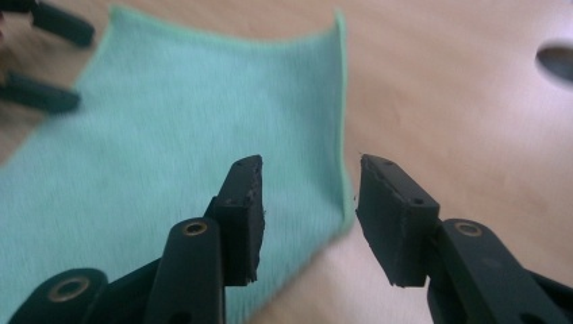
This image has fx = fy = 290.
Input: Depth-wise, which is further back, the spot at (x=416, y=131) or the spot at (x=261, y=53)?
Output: the spot at (x=261, y=53)
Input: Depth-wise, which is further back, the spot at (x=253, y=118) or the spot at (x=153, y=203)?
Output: the spot at (x=253, y=118)
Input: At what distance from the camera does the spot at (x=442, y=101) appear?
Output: 0.214 m
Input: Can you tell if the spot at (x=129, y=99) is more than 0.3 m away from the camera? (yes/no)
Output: no
